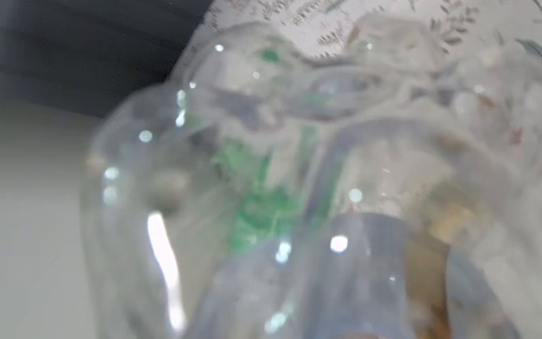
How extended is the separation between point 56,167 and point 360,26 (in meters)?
0.26

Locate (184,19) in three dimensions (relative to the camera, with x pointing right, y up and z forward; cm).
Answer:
(-13.4, 22.3, 62.6)

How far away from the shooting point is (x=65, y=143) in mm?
351

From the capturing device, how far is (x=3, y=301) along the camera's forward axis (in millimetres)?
324

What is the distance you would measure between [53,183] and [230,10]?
31.0 cm

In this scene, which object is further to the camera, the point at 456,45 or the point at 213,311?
the point at 456,45

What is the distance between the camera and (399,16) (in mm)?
302

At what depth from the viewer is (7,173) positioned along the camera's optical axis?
31.1 cm

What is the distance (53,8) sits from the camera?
1.847 ft

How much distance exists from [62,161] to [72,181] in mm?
16

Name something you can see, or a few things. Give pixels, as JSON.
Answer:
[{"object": "clear bottle", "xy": [331, 205]}]

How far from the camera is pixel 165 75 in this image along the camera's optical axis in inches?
27.40

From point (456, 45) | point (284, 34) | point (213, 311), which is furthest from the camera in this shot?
point (284, 34)

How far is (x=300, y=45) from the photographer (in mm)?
404

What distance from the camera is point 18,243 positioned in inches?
12.56

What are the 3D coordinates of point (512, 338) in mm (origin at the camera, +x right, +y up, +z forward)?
(120, -79, 188)

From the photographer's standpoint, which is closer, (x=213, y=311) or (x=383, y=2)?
(x=213, y=311)

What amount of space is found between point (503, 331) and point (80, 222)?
298mm
